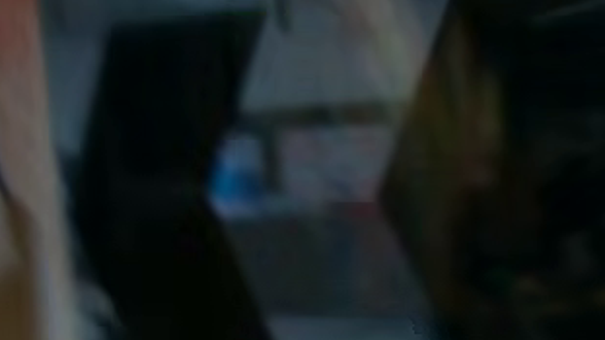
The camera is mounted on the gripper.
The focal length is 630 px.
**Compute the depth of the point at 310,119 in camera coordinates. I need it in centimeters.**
72.2 centimeters

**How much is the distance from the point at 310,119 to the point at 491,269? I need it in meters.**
0.258 meters

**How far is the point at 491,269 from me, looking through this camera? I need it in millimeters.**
638 millimeters

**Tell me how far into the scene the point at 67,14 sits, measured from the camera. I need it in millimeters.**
860 millimeters

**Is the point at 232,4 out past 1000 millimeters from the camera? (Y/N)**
N

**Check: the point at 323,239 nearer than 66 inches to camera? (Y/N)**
Y

